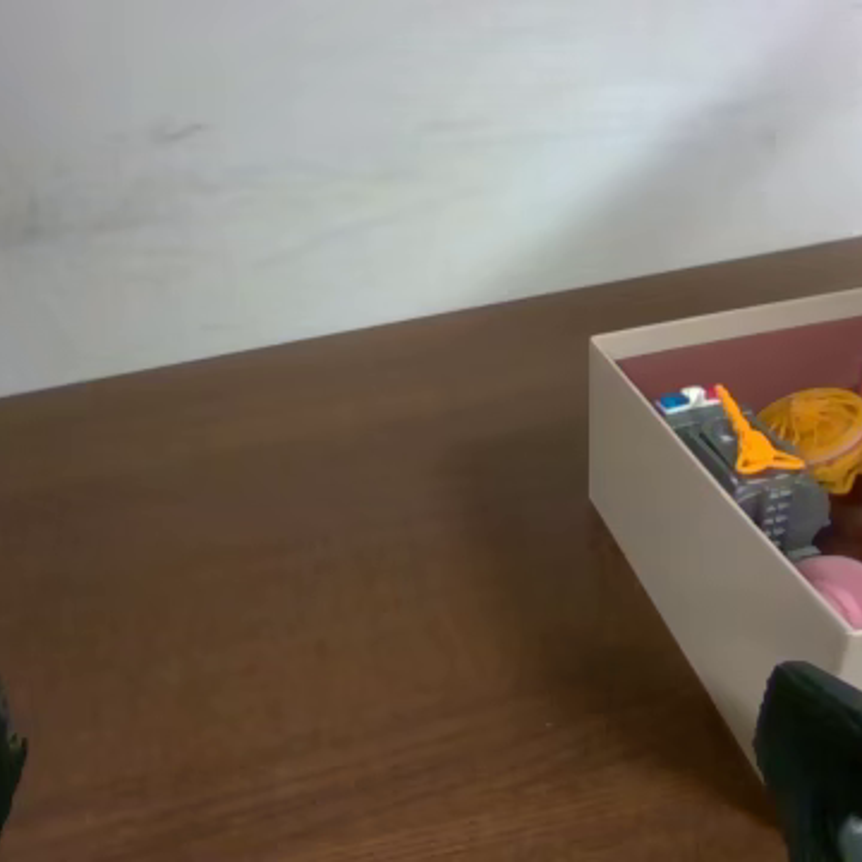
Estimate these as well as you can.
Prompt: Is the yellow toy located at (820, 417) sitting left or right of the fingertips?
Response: right

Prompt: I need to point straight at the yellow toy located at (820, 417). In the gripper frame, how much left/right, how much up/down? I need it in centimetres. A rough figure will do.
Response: right 18 cm, down 7 cm

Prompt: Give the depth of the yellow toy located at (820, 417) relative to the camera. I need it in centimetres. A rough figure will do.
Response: ~33 cm

